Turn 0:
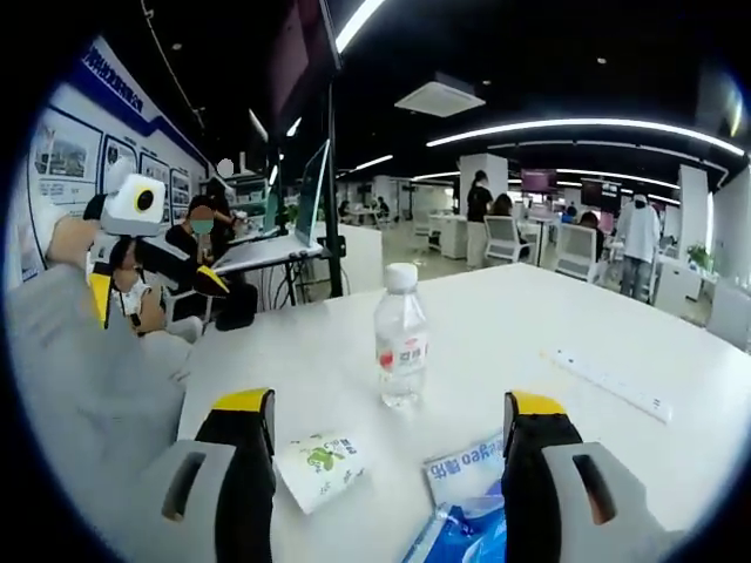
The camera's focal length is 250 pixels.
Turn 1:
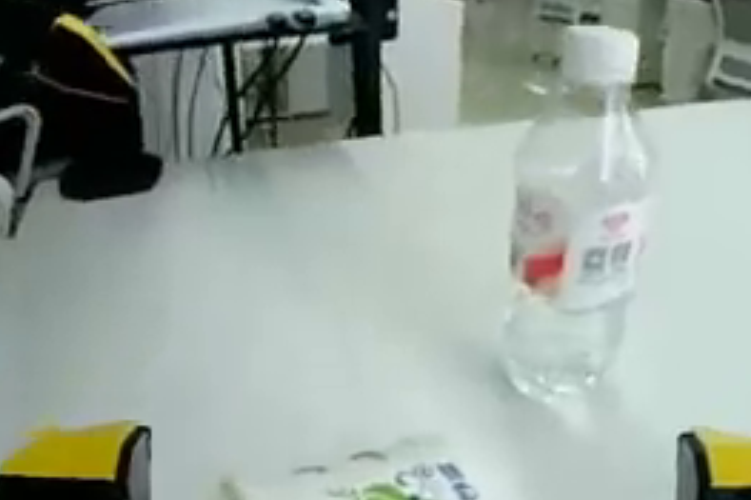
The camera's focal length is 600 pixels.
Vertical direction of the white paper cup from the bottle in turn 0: down
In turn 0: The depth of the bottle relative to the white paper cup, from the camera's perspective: farther.
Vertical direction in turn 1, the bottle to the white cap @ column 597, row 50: up.
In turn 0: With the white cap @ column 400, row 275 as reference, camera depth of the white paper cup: closer.
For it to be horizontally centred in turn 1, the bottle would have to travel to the left.
